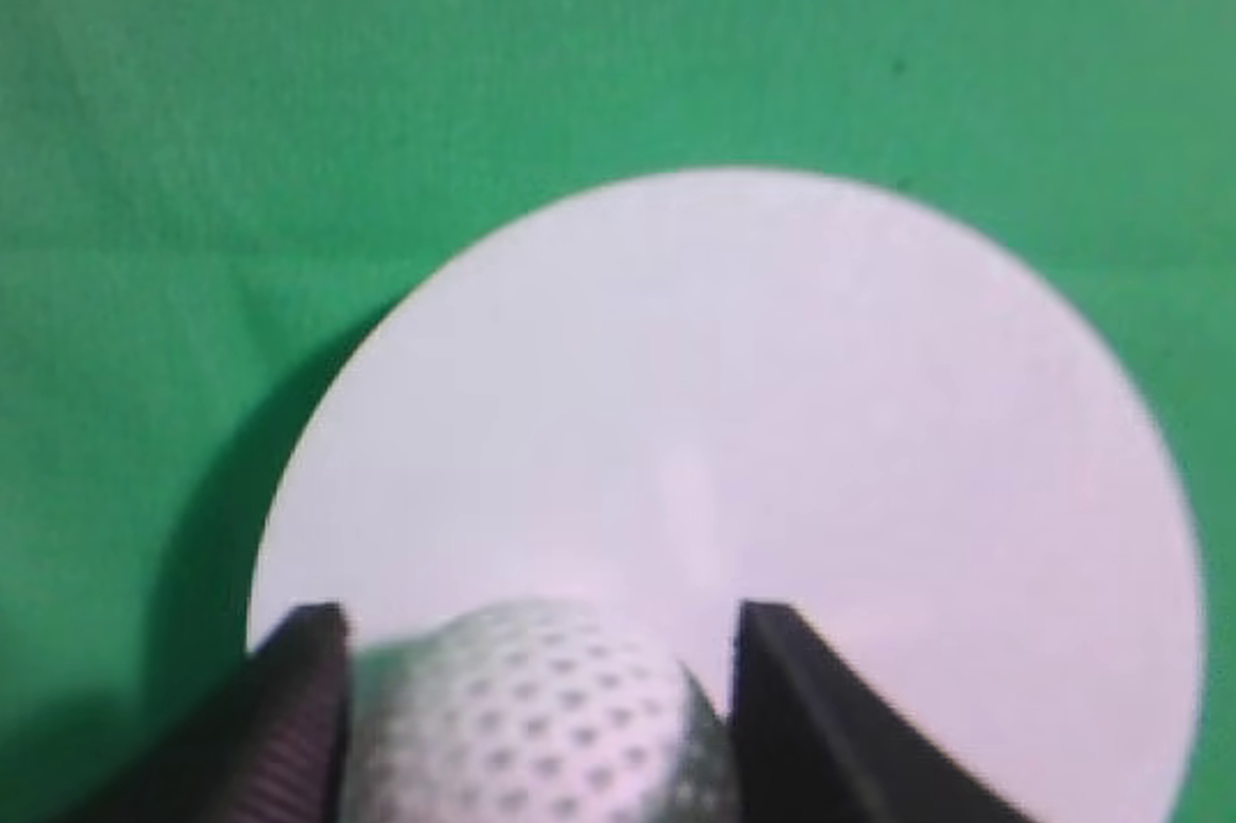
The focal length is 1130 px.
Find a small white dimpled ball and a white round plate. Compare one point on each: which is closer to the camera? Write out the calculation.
Small white dimpled ball: pixel (545, 794), depth: about 9.3 cm
White round plate: pixel (699, 390), depth: about 14.9 cm
Compare the depths: 9.3 < 14.9
Closer: small white dimpled ball
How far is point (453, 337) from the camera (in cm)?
14.8
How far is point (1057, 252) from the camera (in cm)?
14.9
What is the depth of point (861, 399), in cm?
14.8
